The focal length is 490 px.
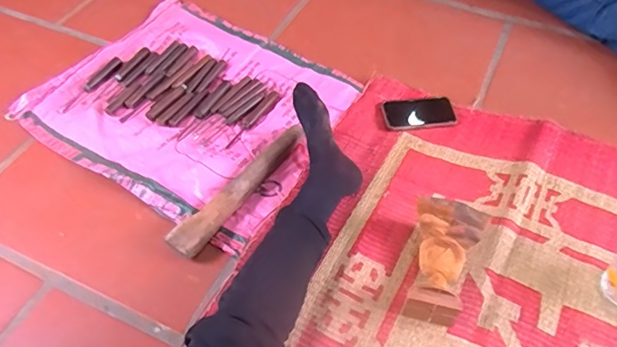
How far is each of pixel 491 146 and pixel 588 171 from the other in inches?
7.12

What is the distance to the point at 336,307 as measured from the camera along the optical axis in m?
0.756

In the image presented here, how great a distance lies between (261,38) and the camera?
1.142m

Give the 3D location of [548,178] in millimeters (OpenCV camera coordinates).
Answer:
(449, 9, 888)

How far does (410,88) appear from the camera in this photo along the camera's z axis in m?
1.034

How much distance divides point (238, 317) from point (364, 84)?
0.591 meters

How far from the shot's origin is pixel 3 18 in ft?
4.019

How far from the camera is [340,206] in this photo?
0.856m

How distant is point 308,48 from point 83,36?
53.8 centimetres

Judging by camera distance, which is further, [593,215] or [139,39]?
[139,39]

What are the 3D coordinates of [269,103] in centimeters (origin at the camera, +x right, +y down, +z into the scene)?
(-8.1, -14.7, 101.8)

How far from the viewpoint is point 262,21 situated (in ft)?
4.490

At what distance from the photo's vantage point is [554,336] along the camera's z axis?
2.372ft

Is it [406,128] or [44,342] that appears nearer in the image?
[44,342]

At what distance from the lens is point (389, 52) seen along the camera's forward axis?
1.120m

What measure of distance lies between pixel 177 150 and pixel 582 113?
82.0 centimetres

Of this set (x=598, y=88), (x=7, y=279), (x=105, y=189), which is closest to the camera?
(x=7, y=279)

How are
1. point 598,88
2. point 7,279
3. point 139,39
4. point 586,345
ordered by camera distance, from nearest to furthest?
1. point 586,345
2. point 7,279
3. point 598,88
4. point 139,39

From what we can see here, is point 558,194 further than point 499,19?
No

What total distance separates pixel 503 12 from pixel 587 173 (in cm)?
50.1

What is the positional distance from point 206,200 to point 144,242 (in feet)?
0.407

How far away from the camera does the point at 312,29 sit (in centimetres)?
117.5

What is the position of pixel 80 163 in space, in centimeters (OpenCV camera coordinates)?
(-42.4, -2.0, 93.2)
